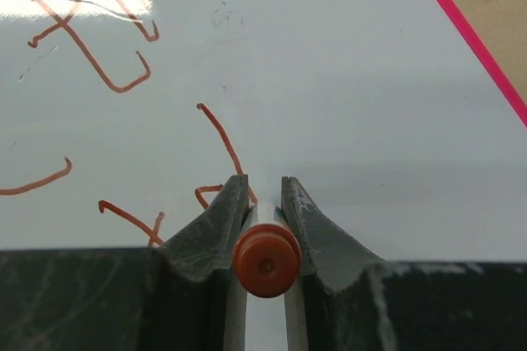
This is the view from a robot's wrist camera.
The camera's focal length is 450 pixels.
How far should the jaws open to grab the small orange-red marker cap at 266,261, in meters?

0.012 meters

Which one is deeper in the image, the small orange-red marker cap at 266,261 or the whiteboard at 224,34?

the whiteboard

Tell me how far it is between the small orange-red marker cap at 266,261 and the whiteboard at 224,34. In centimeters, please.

9.4 centimeters

